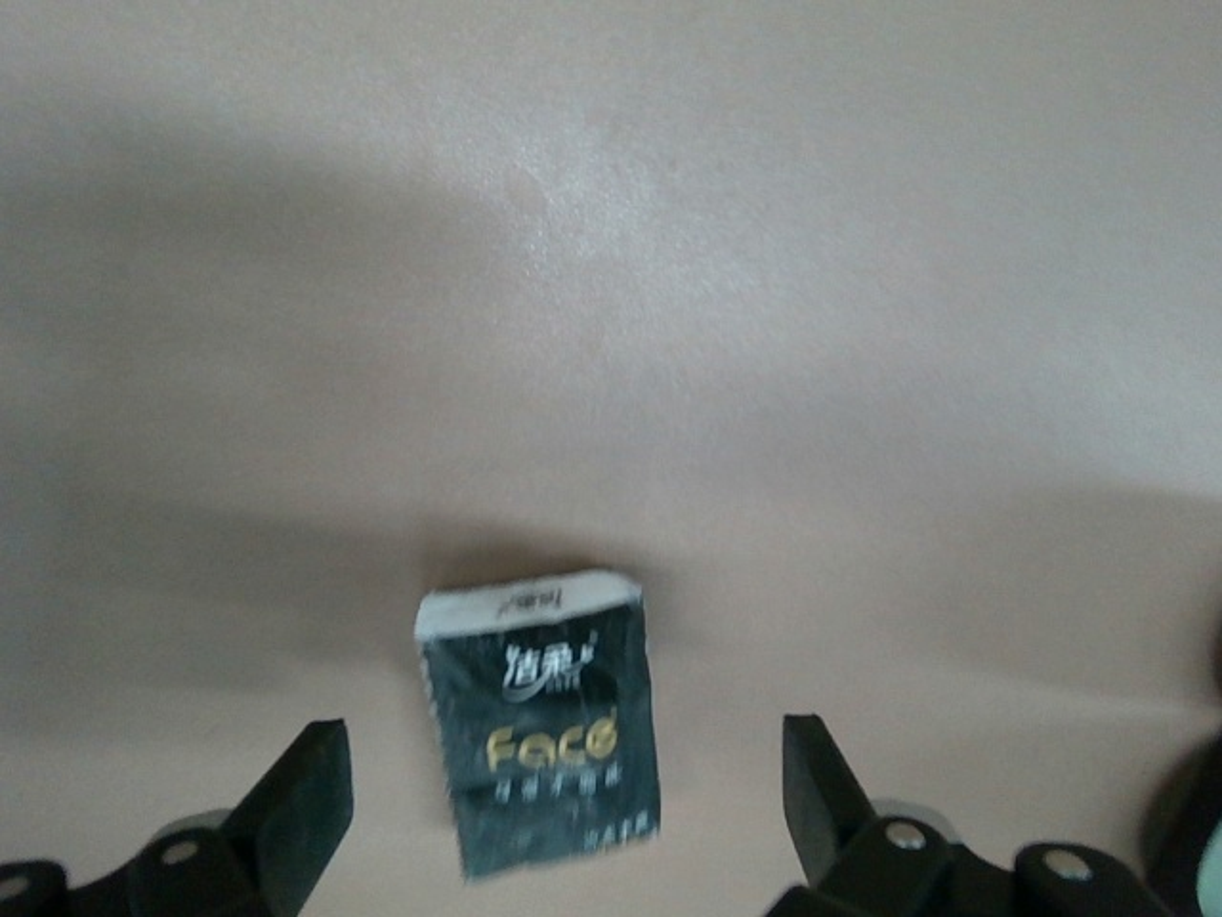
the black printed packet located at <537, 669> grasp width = 49 millimeters
